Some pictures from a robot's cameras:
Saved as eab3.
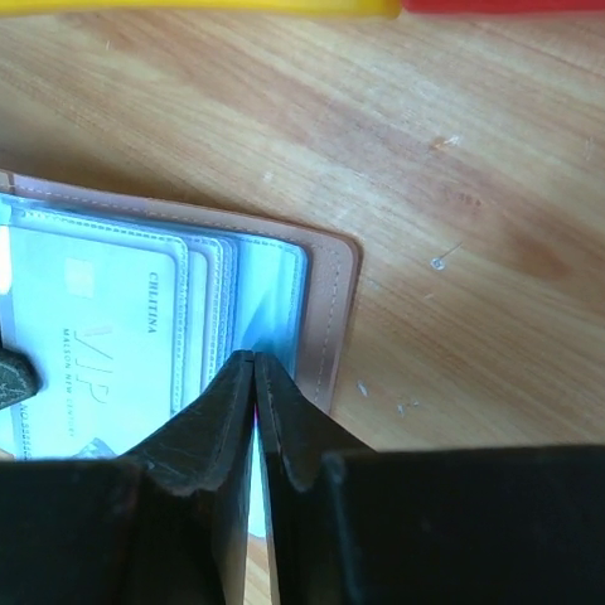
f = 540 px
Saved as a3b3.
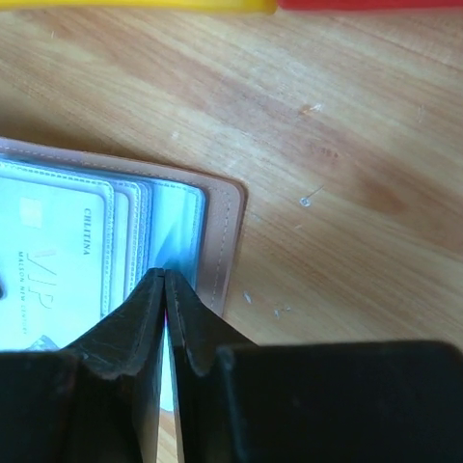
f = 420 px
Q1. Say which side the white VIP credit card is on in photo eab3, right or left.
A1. left

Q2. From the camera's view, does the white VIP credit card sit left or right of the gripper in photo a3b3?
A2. left

